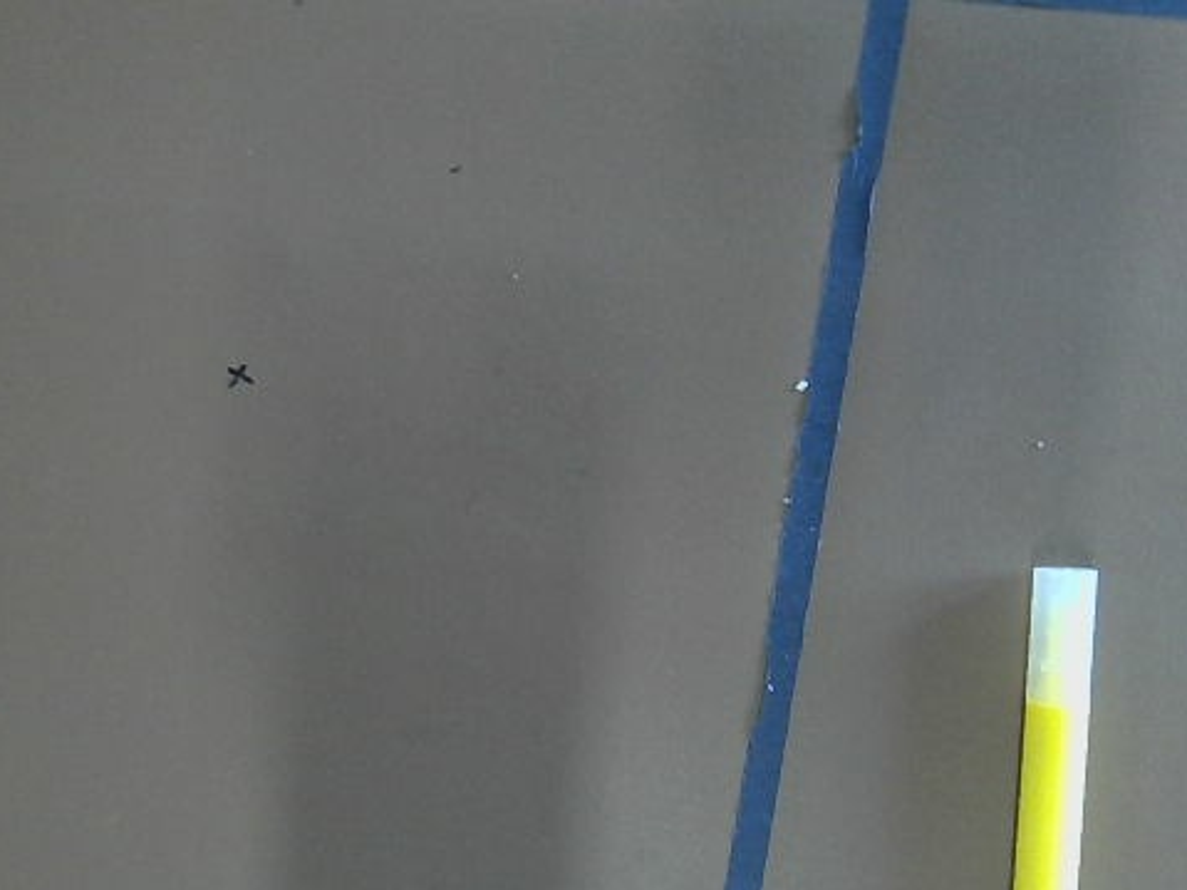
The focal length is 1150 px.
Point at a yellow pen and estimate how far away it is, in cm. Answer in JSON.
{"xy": [1061, 588], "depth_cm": 29.8}
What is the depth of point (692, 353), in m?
0.311
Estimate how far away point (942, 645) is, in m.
0.308
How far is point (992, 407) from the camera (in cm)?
30.1
